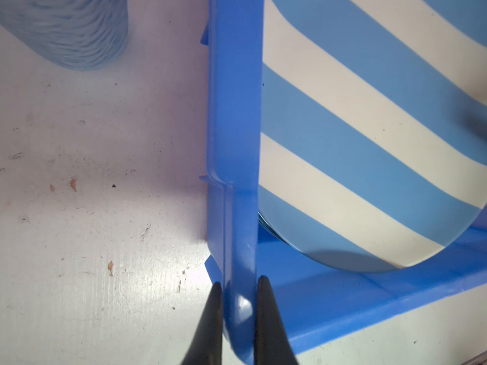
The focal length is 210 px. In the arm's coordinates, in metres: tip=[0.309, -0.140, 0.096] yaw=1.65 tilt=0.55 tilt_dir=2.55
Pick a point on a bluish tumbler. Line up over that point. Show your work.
Bluish tumbler: at (65, 31)
Where the gripper would land: (224, 297)
Error right in the picture ≈ -0.066 m
Error up in the picture ≈ 0.115 m
Picture right, in the arm's axes = (cos(yaw), sin(yaw)) = (cos(1.65), sin(1.65)) = (-0.079, 0.997)
Picture up, in the arm's axes = (-sin(yaw), cos(yaw)) = (-0.997, -0.079)
Move = error right · picture right + error up · picture up = -0.066 · (-0.079, 0.997) + 0.115 · (-0.997, -0.079) = (-0.109, -0.075) m
Target = tip + move = (0.309, -0.140) + (-0.109, -0.075) = (0.200, -0.215) m
Distance to move = √((-0.109)² + (-0.075)²) = 0.132 m
Lined up already (within 0.02 m)? 0.132 ≥ 0.02, so no
